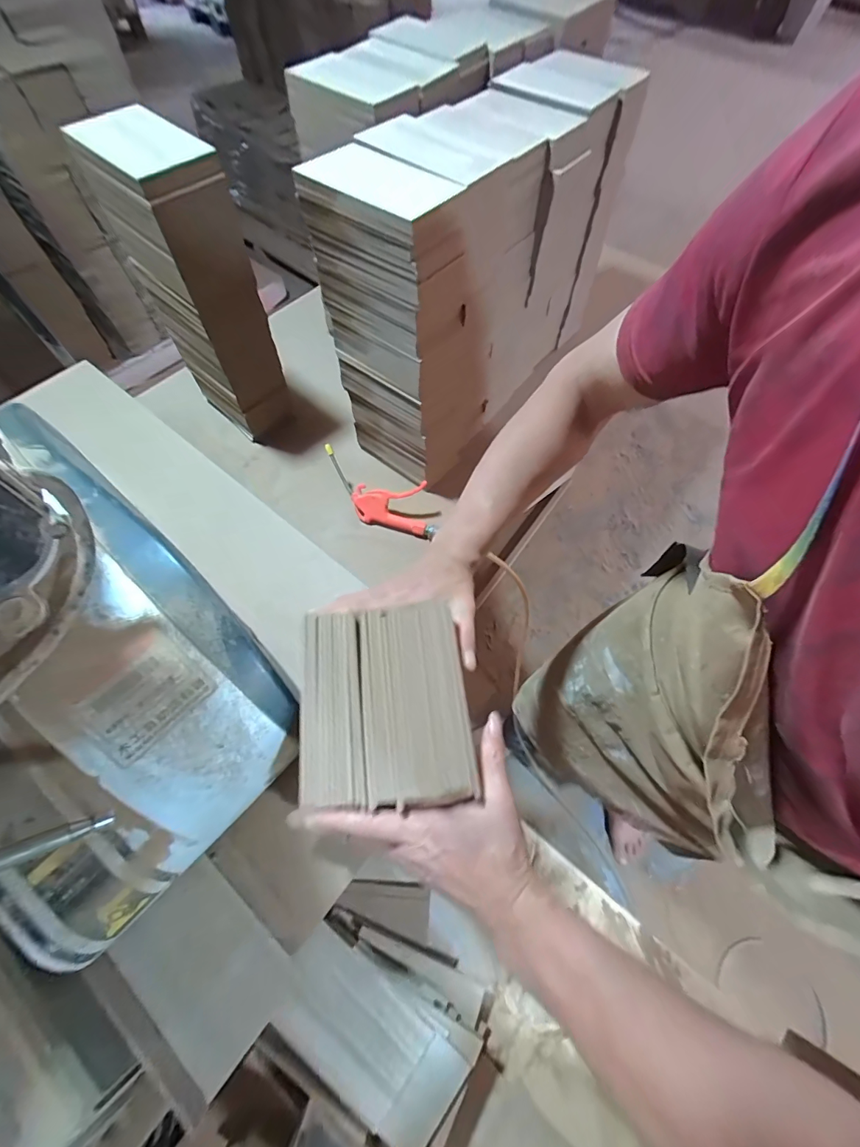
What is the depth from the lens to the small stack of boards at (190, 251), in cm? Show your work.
Edges: (117, 108), (282, 424)
Real span across the view ≈ 52.5 cm
Span in pixels = √((282 - 117)² + (424 - 108)²) = 356 px
Focal length ≈ 420 px
Depth = focal length · real span / span in pixels = 420 · 52.5 / 356 = 61.9 cm
